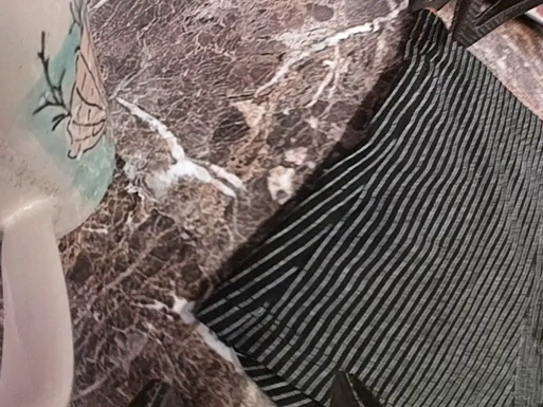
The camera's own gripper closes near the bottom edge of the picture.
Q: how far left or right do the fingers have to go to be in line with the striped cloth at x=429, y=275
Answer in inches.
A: 3.2 to the right
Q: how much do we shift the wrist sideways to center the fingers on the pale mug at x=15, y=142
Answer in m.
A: 0.049 to the left
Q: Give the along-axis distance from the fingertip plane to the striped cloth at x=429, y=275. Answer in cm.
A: 6.3
